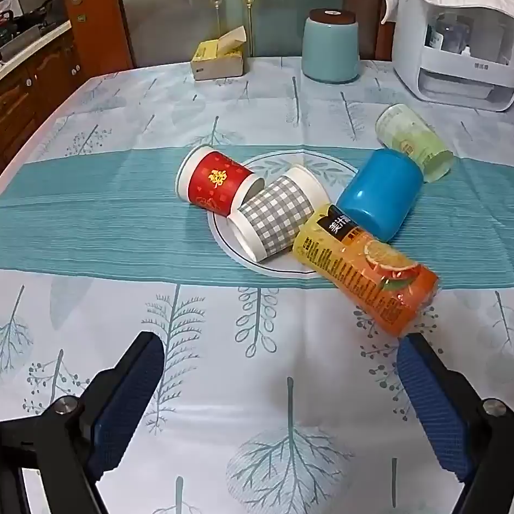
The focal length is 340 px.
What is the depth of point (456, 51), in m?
0.45
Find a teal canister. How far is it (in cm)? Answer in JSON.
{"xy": [331, 56], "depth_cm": 53.7}
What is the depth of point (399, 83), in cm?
59.8
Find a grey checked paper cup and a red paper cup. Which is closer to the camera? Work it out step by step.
Grey checked paper cup: at (267, 223), depth ≈ 29.8 cm
Red paper cup: at (210, 179), depth ≈ 33.2 cm
Compare the depths: 29.8 < 33.2
Answer: grey checked paper cup
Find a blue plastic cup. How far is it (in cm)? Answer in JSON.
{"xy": [377, 199], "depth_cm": 31.4}
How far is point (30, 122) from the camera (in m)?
1.21
